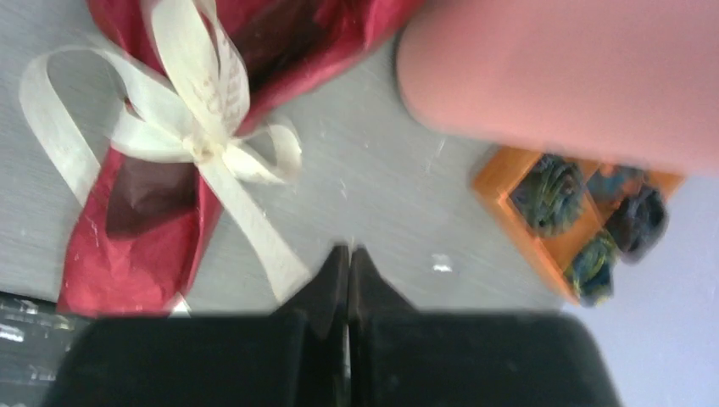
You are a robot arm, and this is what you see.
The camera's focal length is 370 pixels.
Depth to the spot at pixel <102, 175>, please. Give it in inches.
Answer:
9.4 in
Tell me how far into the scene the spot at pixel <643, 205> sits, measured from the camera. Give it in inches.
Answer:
18.2 in
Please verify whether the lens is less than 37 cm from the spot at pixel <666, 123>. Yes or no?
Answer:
yes
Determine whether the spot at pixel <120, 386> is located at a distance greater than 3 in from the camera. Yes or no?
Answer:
no
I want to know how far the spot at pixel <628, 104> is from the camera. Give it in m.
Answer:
0.165 m
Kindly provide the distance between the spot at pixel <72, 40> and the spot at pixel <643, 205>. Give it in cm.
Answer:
60.6 cm
